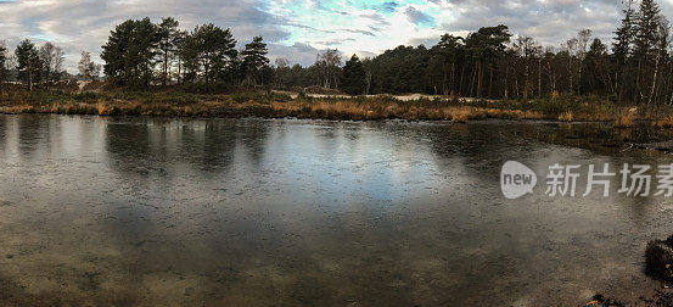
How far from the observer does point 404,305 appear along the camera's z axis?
5.31m

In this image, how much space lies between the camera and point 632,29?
2278 inches

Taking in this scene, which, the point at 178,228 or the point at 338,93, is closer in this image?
the point at 178,228

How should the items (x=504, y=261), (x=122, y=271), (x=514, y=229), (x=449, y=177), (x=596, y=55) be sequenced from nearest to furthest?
(x=122, y=271)
(x=504, y=261)
(x=514, y=229)
(x=449, y=177)
(x=596, y=55)

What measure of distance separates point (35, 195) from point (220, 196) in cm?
378

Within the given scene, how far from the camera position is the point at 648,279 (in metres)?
6.39

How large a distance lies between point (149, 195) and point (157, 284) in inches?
181

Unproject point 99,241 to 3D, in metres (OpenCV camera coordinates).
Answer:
(-3.53, 1.31, 6.72)

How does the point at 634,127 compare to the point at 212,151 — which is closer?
the point at 212,151

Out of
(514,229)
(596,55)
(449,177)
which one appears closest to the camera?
(514,229)

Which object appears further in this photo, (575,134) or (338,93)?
(338,93)

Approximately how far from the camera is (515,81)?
6677 centimetres

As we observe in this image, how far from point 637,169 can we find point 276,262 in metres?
13.5

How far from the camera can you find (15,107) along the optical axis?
3359cm

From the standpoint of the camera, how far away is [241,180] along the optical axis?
11494mm

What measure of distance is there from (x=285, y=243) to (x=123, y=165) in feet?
26.1

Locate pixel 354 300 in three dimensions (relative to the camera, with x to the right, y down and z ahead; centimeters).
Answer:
(19, 165, 537)

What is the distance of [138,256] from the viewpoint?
624cm

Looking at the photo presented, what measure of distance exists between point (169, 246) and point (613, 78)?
2712 inches

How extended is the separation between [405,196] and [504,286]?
181 inches

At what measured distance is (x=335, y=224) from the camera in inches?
322

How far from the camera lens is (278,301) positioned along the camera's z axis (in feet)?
17.1

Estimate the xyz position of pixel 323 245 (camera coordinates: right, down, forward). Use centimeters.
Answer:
(-22, 138, 713)
